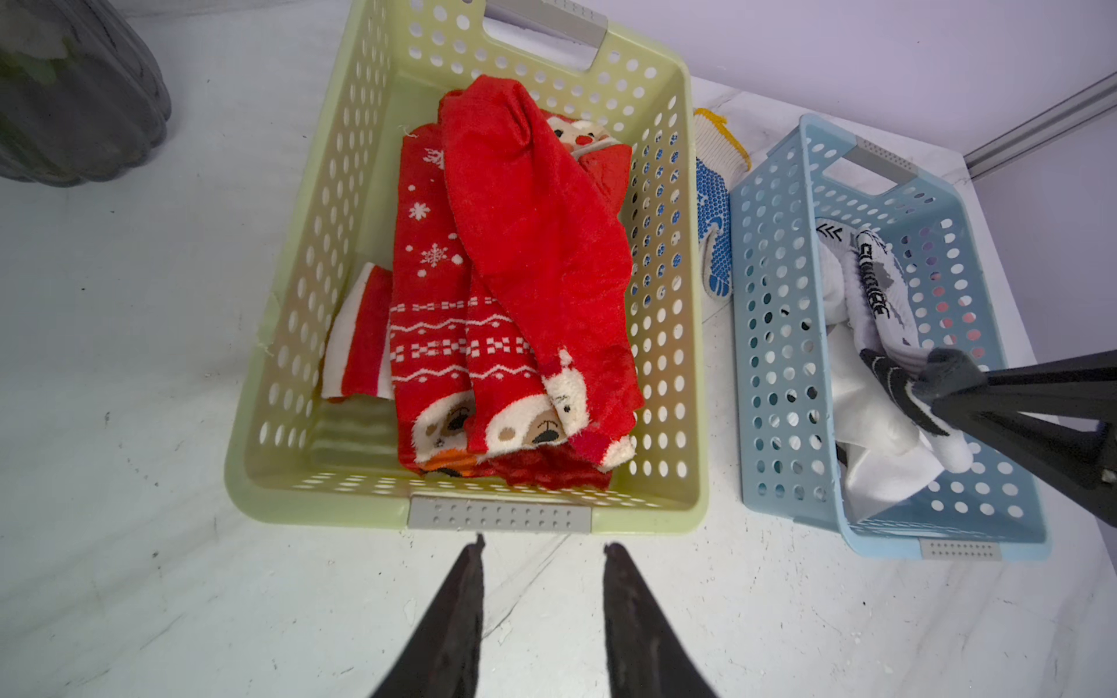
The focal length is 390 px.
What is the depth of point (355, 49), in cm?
19.8
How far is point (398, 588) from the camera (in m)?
0.22
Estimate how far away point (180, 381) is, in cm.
20.8
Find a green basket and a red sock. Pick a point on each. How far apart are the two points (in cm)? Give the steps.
Green basket: at (316, 459), depth ~ 21.5 cm
Red sock: at (541, 231), depth ~ 22.1 cm
Gap across the image ~ 17.1 cm
Depth gap = 22.1 - 21.5 = 0.6 cm
Total distance = sqrt(gap across the image**2 + depth gap**2) = sqrt(17.1**2 + 0.6**2) = 17.1 cm
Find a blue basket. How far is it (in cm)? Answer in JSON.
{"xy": [975, 517], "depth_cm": 31.7}
